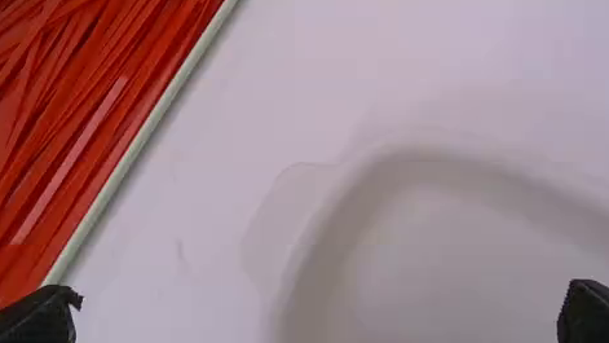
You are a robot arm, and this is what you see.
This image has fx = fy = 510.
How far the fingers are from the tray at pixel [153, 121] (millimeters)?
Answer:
229
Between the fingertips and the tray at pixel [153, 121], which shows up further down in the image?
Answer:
the fingertips
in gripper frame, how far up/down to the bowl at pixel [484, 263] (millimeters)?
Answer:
down: 91
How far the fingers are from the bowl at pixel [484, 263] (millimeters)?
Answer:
168
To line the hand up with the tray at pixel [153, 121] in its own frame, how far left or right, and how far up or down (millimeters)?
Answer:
left: 98; down: 55
